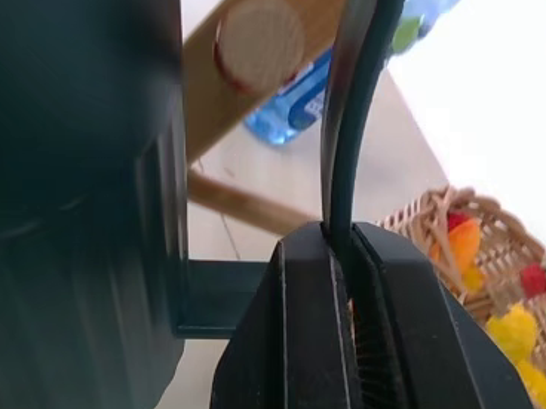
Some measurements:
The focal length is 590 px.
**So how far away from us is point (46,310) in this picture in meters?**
0.079 m

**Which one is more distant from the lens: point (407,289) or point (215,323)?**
point (215,323)

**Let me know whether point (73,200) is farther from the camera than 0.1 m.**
no

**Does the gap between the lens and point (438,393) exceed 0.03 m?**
yes

